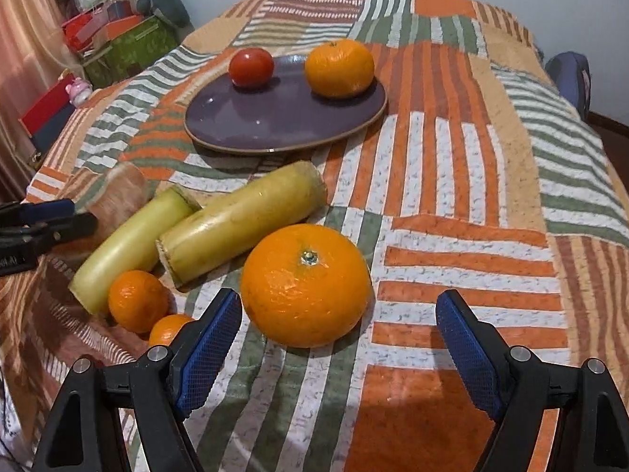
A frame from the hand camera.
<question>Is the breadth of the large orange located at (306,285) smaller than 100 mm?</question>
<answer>Yes.</answer>
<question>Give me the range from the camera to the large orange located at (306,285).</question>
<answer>Around 123 mm.</answer>
